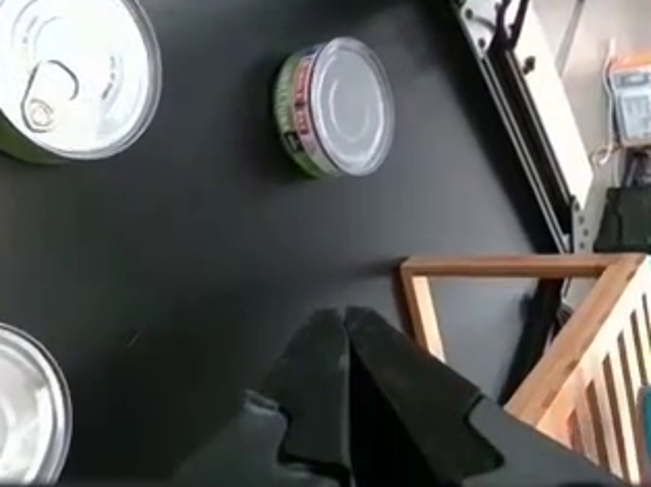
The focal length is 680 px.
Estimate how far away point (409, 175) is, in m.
0.531
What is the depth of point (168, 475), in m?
0.348
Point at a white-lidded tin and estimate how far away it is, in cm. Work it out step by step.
Pixel: (334, 104)
Edges: (333, 40), (333, 175)
Size in pixels = 175 - 40 = 135 px
True size: about 8.2 cm
Distance = focal length * true size / size in pixels = 680 * 8.2 / 135 = 41.3 cm
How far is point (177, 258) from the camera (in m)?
0.359
